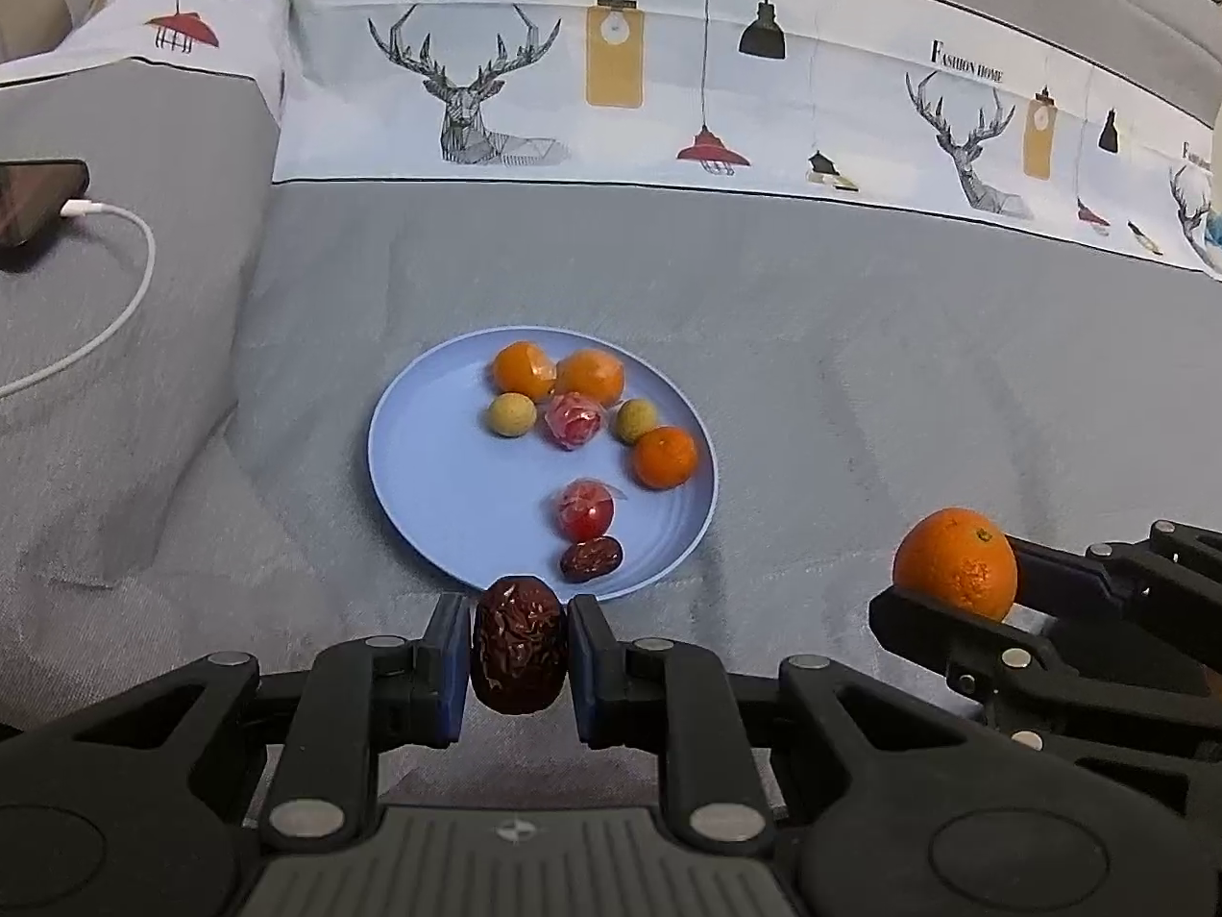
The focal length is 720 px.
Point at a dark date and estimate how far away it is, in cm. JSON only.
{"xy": [519, 660], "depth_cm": 13.6}
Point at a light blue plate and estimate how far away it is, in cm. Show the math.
Position in the image: (471, 495)
Edges: (368, 442), (717, 481)
Apparent size = sqrt((717 - 368)^2 + (481 - 442)^2) = 351 px
Physical size: about 20.1 cm
Distance = focal length * physical size / apparent size = 720 * 20.1 / 351 = 41.2 cm
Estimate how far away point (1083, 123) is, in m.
0.72
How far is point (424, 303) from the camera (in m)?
0.51
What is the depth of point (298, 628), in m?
0.30
